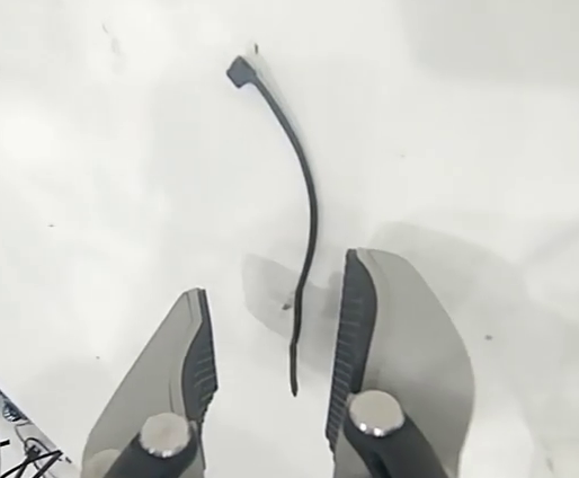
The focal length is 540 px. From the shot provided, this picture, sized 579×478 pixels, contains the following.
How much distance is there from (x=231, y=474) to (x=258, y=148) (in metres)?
0.137

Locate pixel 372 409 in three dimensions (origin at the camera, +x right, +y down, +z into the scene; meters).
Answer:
(0.014, 0.027, 0.085)

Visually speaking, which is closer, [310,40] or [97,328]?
[310,40]

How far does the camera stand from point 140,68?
0.117m

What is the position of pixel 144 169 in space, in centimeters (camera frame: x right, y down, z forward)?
(-3.4, -1.7, 13.2)

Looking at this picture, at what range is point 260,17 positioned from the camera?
3.99 inches

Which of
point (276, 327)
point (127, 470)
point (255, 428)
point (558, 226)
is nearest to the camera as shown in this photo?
point (127, 470)

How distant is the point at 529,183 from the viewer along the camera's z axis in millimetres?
98

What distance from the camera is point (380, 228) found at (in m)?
0.115

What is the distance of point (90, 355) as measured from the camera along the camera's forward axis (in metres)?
0.193

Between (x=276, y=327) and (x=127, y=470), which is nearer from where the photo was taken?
(x=127, y=470)

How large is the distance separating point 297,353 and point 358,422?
6.3 cm

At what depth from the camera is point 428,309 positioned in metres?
0.101

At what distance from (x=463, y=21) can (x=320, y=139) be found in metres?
0.032

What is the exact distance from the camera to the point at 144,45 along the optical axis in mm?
114

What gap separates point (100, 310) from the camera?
6.83 inches

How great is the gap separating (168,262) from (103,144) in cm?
3.5

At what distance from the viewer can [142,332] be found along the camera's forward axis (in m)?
0.170

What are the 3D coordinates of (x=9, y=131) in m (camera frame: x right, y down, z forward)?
(-0.075, -0.030, 0.145)

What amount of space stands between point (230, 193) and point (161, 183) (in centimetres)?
1.9

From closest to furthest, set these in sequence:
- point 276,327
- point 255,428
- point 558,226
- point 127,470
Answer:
point 127,470 < point 558,226 < point 276,327 < point 255,428

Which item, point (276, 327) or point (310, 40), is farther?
point (276, 327)

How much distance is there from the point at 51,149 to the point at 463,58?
10.3cm
